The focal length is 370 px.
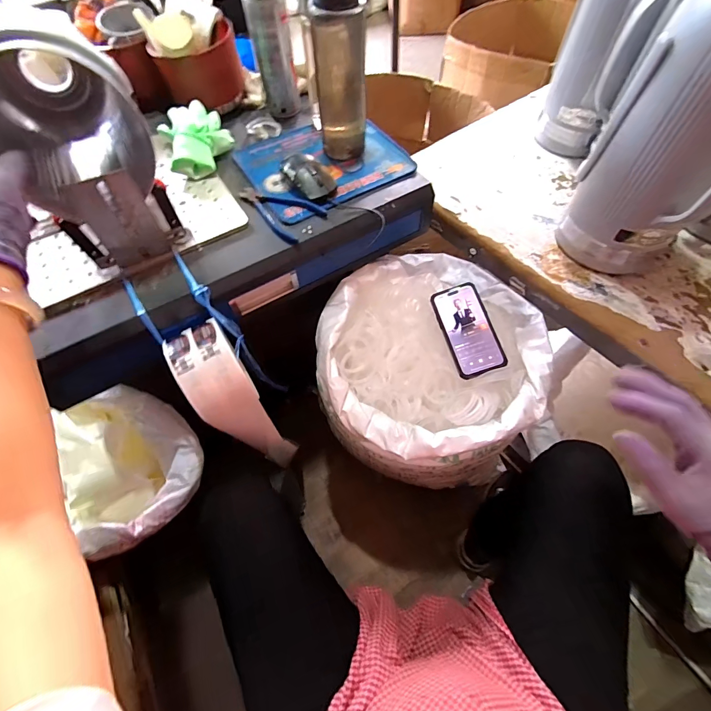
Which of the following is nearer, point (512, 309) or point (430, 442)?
point (430, 442)

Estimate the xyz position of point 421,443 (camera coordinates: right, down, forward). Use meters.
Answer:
(0.103, 0.135, 0.571)

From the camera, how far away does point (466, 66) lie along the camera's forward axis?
1.359 metres

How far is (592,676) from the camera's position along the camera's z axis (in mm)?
492

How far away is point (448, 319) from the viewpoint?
65.4cm

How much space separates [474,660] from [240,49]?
106.5 centimetres

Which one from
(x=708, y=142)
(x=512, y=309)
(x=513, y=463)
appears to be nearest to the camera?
(x=708, y=142)

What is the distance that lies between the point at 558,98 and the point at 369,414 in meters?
0.714

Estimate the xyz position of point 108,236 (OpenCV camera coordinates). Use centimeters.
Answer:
(-31.3, -15.2, 47.3)

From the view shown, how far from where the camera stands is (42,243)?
0.536m

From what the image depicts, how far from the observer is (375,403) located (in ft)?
2.052

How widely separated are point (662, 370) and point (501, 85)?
1.317 m

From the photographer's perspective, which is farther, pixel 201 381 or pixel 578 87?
pixel 578 87

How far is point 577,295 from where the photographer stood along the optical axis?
56.2 cm

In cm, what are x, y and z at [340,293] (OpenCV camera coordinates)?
(-2.5, -10.9, 63.6)

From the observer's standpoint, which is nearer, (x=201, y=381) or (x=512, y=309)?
(x=201, y=381)

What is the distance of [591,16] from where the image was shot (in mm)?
593

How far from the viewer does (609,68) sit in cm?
54.7

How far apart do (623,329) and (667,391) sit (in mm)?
257

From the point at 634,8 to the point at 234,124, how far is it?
2.160 feet

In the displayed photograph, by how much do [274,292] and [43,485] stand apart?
37.3cm

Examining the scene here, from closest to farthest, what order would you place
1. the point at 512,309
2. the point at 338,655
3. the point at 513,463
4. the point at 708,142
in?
the point at 708,142 → the point at 338,655 → the point at 512,309 → the point at 513,463

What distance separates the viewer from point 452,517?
889 millimetres
